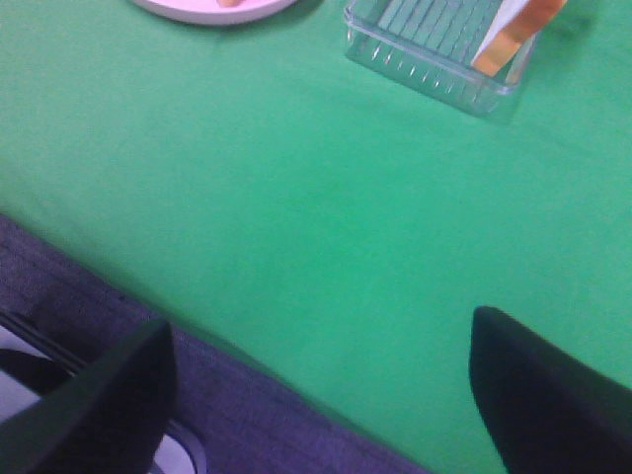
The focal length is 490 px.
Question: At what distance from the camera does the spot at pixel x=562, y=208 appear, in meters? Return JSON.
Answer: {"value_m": 0.36}

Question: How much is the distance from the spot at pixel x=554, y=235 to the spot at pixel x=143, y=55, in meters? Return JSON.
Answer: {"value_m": 0.33}

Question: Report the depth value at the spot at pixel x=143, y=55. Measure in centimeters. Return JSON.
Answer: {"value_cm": 37}

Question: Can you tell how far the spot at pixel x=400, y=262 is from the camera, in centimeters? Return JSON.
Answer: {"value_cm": 34}

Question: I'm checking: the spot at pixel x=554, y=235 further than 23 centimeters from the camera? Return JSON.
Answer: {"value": true}

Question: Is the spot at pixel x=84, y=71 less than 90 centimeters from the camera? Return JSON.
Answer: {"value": true}

